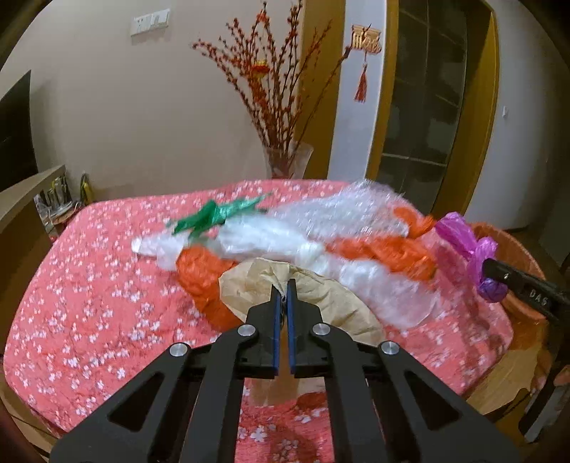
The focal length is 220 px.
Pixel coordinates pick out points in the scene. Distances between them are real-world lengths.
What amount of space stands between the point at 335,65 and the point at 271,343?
905 millimetres

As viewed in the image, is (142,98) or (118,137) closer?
(142,98)

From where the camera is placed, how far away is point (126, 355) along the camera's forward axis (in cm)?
13.0

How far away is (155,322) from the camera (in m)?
0.17

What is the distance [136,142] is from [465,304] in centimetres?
108.5

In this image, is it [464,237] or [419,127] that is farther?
[419,127]

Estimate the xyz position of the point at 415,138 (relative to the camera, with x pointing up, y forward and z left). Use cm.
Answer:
(62.6, 118.3, -88.0)

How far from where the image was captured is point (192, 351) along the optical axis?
2.63 inches

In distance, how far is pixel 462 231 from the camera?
203 millimetres

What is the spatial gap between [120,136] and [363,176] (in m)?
1.11

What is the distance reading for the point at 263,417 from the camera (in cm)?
11.4

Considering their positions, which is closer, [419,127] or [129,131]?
[129,131]

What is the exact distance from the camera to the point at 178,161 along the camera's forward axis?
805 mm

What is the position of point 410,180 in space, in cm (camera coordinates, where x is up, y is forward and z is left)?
(37.4, 138.0, -91.7)

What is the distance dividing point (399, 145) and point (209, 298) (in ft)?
4.78

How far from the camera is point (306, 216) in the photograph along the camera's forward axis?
0.28 metres

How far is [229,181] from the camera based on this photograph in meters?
0.91
